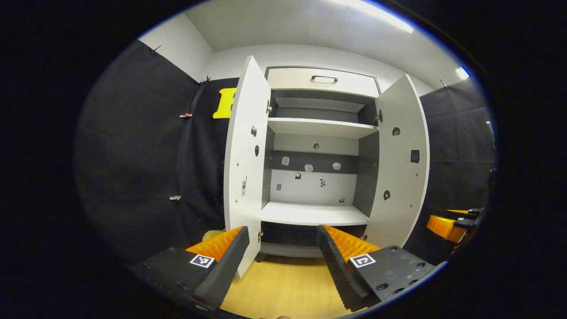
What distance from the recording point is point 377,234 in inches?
15.12

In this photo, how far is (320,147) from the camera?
2.501 ft

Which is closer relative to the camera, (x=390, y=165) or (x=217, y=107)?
(x=390, y=165)

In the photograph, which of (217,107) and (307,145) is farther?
(217,107)

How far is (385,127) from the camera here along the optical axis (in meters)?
0.430

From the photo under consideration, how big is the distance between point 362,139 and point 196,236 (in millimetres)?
1385

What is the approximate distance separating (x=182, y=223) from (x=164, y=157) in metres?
0.597

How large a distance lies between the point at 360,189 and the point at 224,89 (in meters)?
1.237

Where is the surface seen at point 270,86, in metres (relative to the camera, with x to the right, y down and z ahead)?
(-0.050, -0.369, 0.533)

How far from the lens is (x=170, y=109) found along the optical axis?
0.786 m

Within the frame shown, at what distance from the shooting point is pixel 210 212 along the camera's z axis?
32.58 inches

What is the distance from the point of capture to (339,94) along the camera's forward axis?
51.5 centimetres

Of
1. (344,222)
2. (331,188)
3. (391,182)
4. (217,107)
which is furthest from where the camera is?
(217,107)

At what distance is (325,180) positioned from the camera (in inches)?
29.71

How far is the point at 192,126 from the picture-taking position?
892 mm

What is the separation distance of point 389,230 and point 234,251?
507mm

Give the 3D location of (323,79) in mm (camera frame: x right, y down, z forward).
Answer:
(180, -412, 510)

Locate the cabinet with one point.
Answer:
(316, 133)
